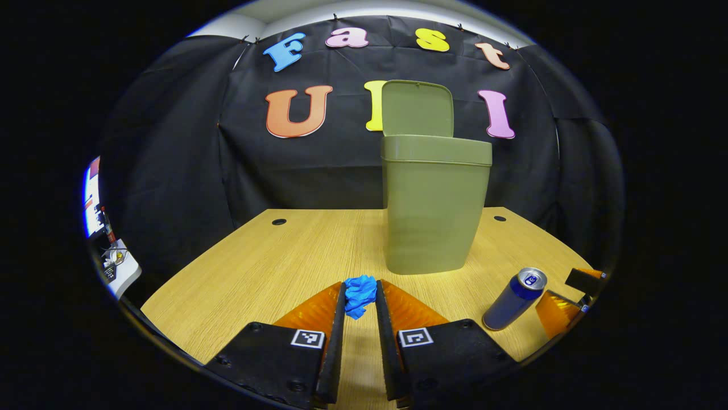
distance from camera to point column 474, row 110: 0.56 m.
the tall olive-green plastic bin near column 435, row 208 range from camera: 0.27 m.
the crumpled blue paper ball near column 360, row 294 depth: 0.13 m.
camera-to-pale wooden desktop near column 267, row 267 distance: 0.35 m.
